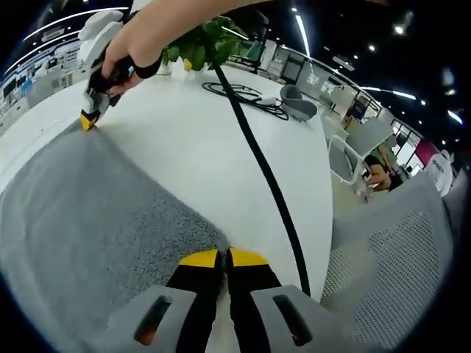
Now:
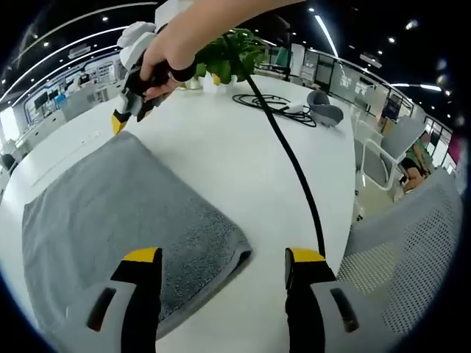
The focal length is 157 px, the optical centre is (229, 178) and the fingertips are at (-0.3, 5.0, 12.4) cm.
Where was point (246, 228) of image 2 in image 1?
[224, 229]
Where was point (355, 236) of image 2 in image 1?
[341, 231]
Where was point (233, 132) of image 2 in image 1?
[205, 121]
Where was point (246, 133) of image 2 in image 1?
[218, 122]
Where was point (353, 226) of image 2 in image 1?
[335, 222]
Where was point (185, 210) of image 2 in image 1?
[157, 214]
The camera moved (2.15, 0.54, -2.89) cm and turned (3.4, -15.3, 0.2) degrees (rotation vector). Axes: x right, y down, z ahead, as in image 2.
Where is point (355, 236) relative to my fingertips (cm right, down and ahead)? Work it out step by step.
Match in image 1: (341, 231)
Lens distortion: too large to triangulate
Depth ≈ 15.2 cm
Right of the camera ≈ 17.5 cm
Down from the camera ≈ 8.0 cm
From the fingertips = (right, down, depth) - fingertips = (17.5, 8.0, 15.2) - (-0.3, 5.0, 12.4) = (17.8, 3.0, 2.8) cm
Between the fingers? no
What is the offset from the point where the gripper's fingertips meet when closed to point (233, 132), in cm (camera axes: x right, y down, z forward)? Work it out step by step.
Match in image 1: (205, 121)
Lens distortion: too large to triangulate
Depth ≈ 32.5 cm
Right of the camera ≈ 0.9 cm
Down from the camera ≈ -9.9 cm
From the fingertips = (right, down, depth) - fingertips = (0.9, -9.9, 32.5) - (-0.3, 5.0, 12.4) = (1.2, -14.9, 20.1) cm
Between the fingers? no
